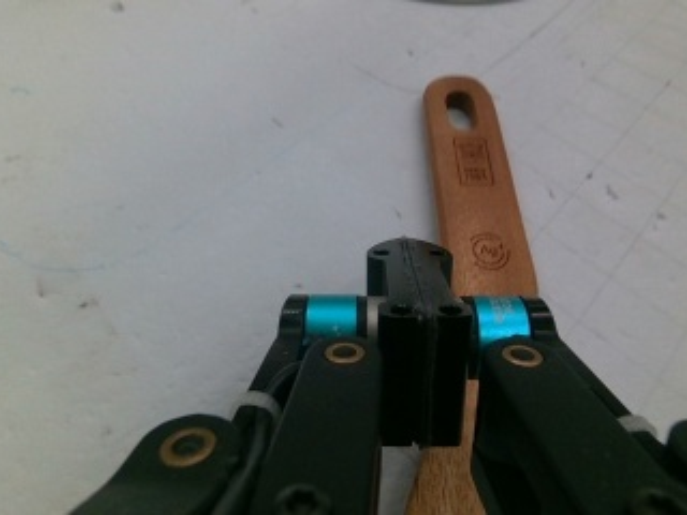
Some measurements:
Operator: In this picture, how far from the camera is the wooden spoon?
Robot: Maybe 137 millimeters.
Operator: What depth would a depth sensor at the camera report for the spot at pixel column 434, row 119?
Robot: Maybe 158 millimeters.
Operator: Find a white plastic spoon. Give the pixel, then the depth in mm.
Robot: I can't see the white plastic spoon here.
